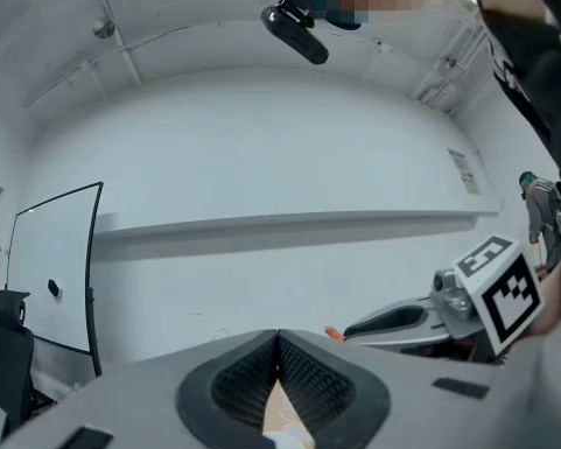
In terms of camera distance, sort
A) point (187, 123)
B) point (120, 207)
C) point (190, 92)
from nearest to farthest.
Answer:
point (120, 207), point (187, 123), point (190, 92)

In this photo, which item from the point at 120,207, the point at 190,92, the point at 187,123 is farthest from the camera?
the point at 190,92

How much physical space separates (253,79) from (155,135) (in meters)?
0.918

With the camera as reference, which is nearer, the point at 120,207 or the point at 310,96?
the point at 120,207

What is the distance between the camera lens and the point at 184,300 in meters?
0.832

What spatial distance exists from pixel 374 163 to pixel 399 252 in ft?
2.028

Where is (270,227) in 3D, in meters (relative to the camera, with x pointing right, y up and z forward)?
(-0.061, -0.020, 1.015)

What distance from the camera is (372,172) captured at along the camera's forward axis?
107.1cm

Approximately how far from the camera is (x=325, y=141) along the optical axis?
1102 millimetres

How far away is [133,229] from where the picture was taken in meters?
0.788

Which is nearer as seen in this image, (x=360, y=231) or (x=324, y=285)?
(x=324, y=285)

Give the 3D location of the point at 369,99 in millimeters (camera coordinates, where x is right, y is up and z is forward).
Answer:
(821, 1168, 1383)

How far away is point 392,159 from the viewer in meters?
1.146

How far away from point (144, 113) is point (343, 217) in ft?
5.429

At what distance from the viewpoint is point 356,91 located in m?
1.399

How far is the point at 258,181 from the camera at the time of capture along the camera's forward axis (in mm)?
941

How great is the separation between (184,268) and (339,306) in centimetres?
90.7

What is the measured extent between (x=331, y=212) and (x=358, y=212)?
7.04 inches

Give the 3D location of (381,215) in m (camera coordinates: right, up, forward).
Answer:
(0.653, 0.069, 1.057)

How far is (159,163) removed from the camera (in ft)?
3.004

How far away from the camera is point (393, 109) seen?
1.406 m

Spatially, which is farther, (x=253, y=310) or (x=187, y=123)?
(x=187, y=123)

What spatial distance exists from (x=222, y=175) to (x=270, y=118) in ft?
1.806
